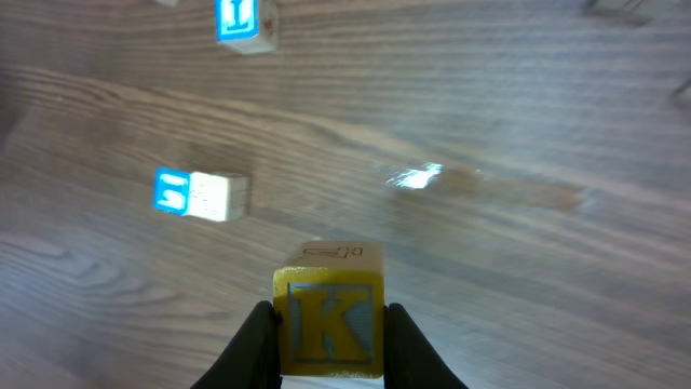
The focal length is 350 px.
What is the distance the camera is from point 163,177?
0.249m

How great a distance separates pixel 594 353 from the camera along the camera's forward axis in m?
0.205

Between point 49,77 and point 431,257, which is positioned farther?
point 49,77

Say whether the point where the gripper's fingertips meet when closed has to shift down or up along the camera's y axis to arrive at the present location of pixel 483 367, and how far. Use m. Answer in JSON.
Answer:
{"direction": "down", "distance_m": 0.078}

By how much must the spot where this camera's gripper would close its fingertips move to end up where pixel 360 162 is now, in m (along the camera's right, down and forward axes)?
(0.012, -0.055, 0.142)

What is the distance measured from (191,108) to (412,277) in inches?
8.23

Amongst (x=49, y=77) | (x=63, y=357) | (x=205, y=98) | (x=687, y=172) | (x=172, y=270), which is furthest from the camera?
(x=63, y=357)

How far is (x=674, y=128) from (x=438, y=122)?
0.400 feet

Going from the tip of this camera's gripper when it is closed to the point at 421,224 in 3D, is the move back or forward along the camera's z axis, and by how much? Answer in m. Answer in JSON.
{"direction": "forward", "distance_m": 0.134}

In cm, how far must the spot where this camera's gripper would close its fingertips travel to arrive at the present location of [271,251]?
17.6

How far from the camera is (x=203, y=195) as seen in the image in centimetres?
24.0

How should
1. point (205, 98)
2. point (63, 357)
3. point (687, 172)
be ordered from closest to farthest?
1. point (687, 172)
2. point (205, 98)
3. point (63, 357)

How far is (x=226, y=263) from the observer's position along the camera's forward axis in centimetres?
27.6

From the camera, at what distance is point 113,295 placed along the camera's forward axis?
31.5 centimetres

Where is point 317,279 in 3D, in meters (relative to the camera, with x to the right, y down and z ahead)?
(-0.006, 0.021, 0.085)

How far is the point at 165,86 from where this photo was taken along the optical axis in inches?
10.98

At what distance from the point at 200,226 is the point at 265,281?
0.070 m

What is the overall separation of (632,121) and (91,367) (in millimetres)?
472

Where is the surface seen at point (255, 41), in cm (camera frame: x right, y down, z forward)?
(-5.7, -9.9, 22.7)

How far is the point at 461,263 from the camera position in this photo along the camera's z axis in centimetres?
22.3

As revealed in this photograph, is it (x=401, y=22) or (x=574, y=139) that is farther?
(x=401, y=22)

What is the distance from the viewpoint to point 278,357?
0.084 metres

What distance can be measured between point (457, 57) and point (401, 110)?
46mm

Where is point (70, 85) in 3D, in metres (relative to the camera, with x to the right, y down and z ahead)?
(-0.243, -0.096, 0.310)

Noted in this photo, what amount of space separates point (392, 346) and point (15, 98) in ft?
1.408

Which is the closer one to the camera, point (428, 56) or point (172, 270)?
point (428, 56)

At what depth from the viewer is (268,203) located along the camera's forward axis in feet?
0.854
